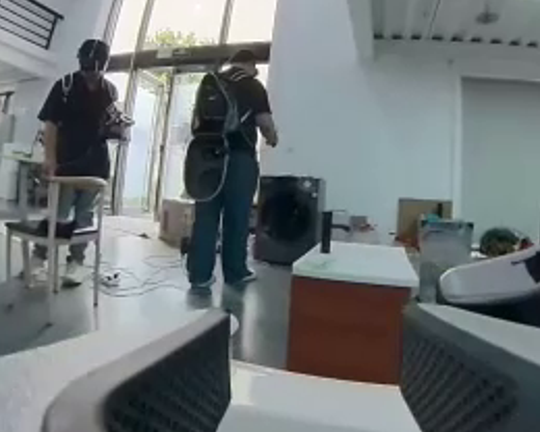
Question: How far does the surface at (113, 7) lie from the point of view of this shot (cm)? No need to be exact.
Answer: 489 cm

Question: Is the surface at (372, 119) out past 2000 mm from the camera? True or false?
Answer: true

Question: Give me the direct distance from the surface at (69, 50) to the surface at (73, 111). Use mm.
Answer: 4577 mm

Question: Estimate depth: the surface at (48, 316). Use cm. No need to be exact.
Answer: 145 cm

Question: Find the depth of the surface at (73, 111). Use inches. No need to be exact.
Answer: 70 in

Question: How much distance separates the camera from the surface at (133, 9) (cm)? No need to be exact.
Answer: 490 cm

